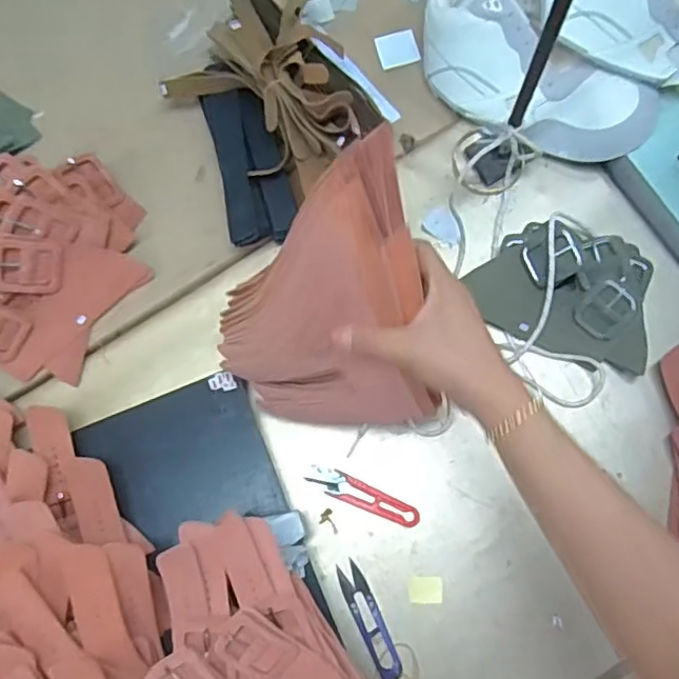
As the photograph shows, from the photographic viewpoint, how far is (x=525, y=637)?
503 mm

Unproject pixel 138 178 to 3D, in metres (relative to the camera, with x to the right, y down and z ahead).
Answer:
(-0.193, -0.155, 0.630)

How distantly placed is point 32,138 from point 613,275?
55.8cm

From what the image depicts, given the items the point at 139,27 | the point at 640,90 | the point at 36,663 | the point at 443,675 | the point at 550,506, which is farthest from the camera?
the point at 139,27

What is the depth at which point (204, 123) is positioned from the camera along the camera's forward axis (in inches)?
24.91

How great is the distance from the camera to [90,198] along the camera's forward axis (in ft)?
1.881

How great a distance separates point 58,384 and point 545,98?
0.515 metres

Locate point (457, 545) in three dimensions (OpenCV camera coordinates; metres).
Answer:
(0.102, 0.178, 0.527)

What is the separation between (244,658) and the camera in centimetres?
44.5

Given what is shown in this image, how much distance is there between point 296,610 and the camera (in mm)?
444

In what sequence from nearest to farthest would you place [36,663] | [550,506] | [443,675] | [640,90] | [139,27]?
[550,506]
[36,663]
[443,675]
[640,90]
[139,27]

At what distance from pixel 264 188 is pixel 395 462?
276 millimetres

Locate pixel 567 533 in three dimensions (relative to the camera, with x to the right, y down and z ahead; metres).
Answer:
(0.143, 0.121, 0.381)

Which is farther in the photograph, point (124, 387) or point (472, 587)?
point (124, 387)

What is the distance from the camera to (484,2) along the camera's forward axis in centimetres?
56.8

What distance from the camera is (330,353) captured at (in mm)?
437

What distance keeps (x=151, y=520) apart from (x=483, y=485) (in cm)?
28.1

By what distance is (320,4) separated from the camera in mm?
655

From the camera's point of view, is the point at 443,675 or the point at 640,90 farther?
the point at 640,90

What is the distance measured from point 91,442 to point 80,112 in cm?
33.6

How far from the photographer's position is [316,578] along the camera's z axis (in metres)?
0.513

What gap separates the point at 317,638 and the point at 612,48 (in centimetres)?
55.1

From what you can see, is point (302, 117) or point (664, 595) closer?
point (664, 595)
